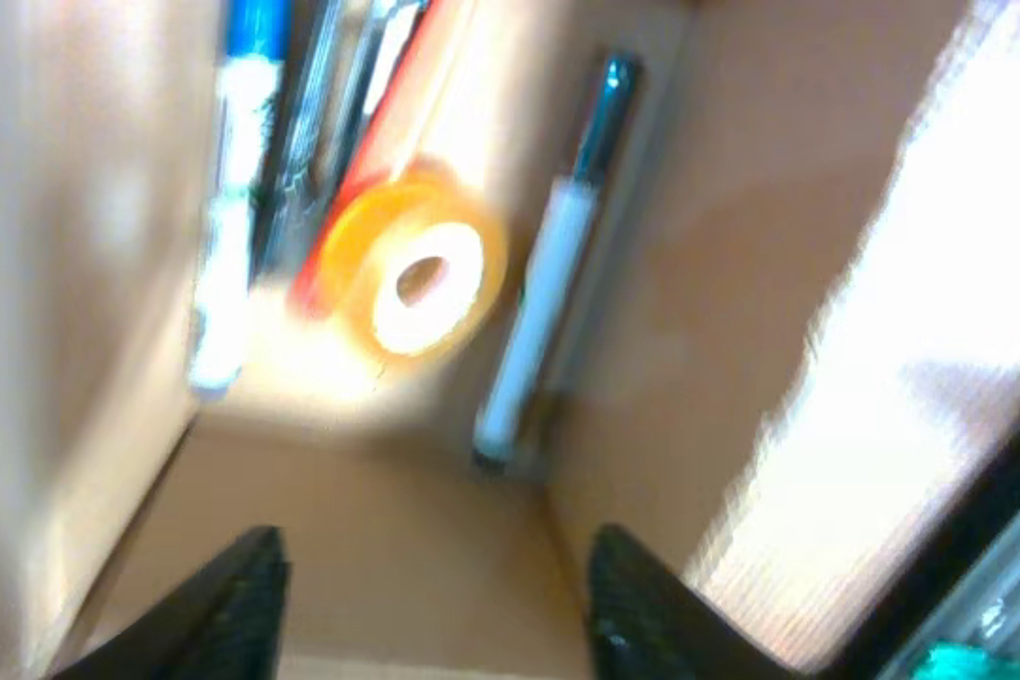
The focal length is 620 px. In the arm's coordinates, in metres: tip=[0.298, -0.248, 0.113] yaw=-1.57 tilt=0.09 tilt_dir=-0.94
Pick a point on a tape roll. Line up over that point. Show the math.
Tape roll: at (412, 257)
Going straight down, the gripper lands at: (400, 321)
Error right in the image ≈ 0.004 m
Error up in the image ≈ 0.019 m
Image right, in the arm's axes = (cos(yaw), sin(yaw)) = (cos(-1.57), sin(-1.57)) = (0.001, -1.000)
Image up, in the arm's axes = (-sin(yaw), cos(yaw)) = (1.000, 0.001)
Move = error right * image right + error up * image up = 0.004 * (0.001, -1.000) + 0.019 * (1.000, 0.001) = (0.019, -0.004) m
Target = tip + move = (0.298, -0.248) + (0.019, -0.004) = (0.317, -0.252) m
Length of the move = sqrt(0.019^2 + (-0.004)^2) = 0.019 m
Already lined up (within 0.02 m)? 0.019 < 0.02, so yes
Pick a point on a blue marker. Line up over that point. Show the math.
Blue marker: at (257, 34)
Going straight down, the gripper lands at: (400, 321)
Error right in the image ≈ -0.037 m
Error up in the image ≈ 0.079 m
Image right, in the arm's axes = (cos(yaw), sin(yaw)) = (cos(-1.57), sin(-1.57)) = (0.001, -1.000)
Image up, in the arm's axes = (-sin(yaw), cos(yaw)) = (1.000, 0.001)
Move = error right * image right + error up * image up = -0.037 * (0.001, -1.000) + 0.079 * (1.000, 0.001) = (0.079, 0.037) m
Target = tip + move = (0.298, -0.248) + (0.079, 0.037) = (0.377, -0.211) m
Length of the move = sqrt(0.079^2 + 0.037^2) = 0.087 m
Already lined up (within 0.02 m)? 0.087 >= 0.02, so no
